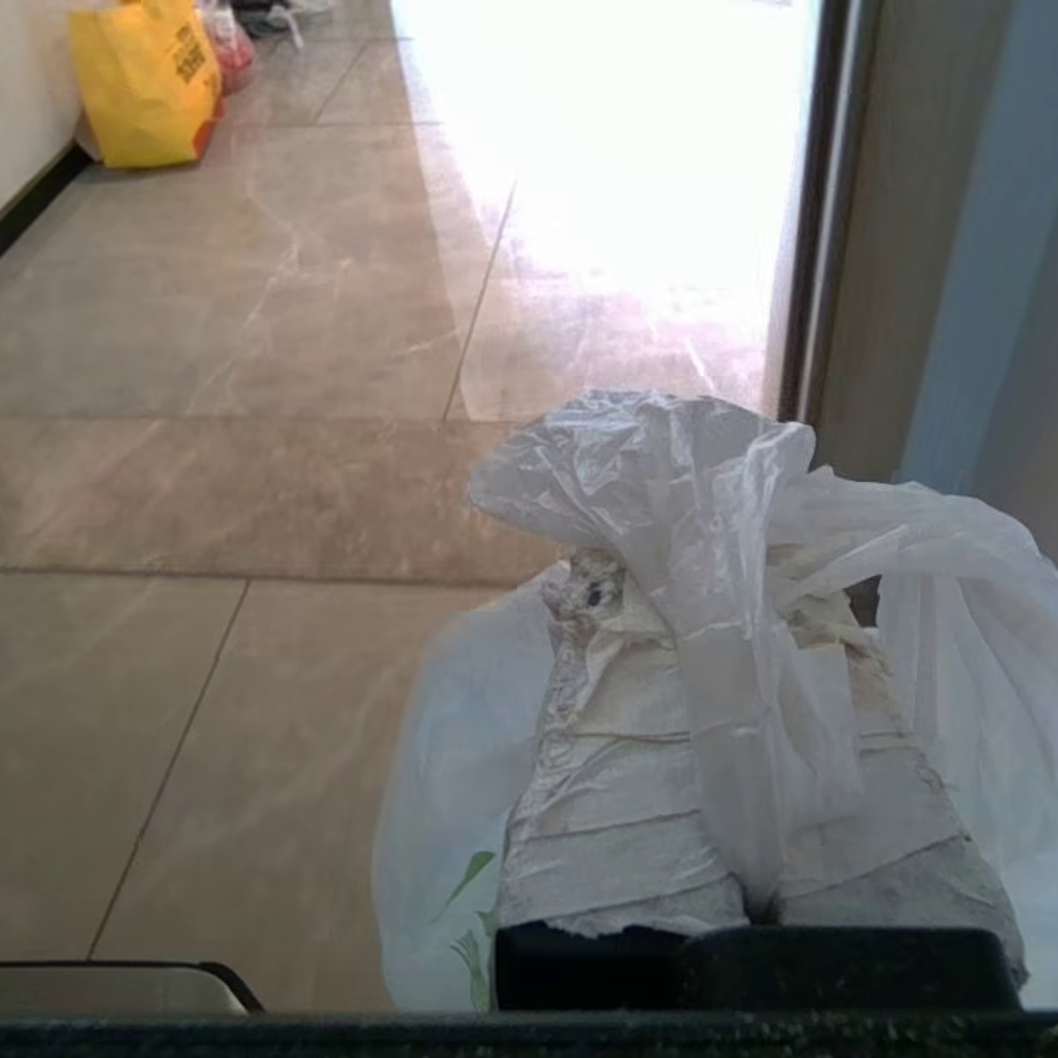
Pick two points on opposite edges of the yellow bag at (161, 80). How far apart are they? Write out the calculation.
Real size ≈ 24.3 cm
Endpoints: (83, 96), (218, 69)
Apparent size = √((218 − 83)² + (96 − 69)²) = 138 px
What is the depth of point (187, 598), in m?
0.99
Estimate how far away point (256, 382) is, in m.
1.24
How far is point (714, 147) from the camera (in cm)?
164.5
